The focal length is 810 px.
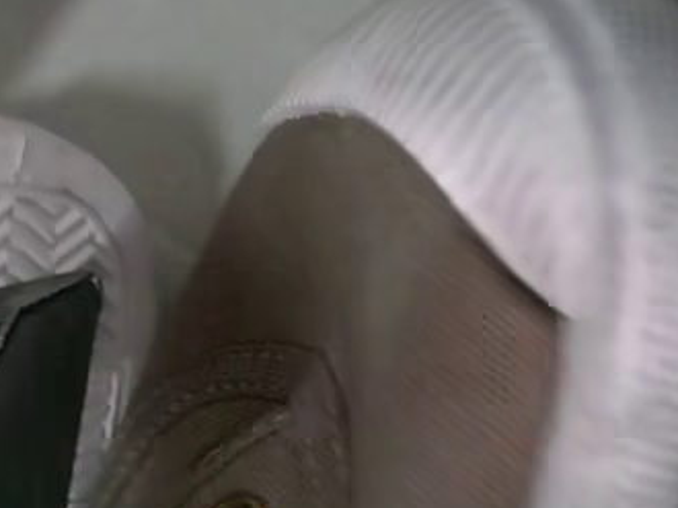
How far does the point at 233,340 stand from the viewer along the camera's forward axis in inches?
3.85

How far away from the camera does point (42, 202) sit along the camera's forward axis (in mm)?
97

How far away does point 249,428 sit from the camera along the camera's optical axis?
90 mm

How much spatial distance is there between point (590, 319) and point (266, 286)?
0.04 meters

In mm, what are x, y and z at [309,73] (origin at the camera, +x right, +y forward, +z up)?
(-3, 92, 20)

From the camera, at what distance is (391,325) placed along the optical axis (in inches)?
2.85

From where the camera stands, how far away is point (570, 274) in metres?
0.07

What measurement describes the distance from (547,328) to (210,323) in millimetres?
48

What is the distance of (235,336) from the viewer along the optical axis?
0.322 ft

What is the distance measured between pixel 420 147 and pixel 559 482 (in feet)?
0.10

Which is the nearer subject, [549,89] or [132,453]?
[549,89]

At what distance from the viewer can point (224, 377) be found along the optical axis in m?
0.10

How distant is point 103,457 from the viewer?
11.3 centimetres

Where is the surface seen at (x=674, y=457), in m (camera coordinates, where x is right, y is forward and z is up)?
(0.027, 0.068, -0.017)

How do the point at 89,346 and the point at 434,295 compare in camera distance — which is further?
the point at 89,346

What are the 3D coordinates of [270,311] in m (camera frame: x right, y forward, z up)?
(-0.008, 0.094, -0.007)

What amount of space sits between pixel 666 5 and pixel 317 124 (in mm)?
34

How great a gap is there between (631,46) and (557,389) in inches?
1.15

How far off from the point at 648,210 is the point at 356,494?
1.36 inches

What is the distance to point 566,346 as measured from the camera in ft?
0.22
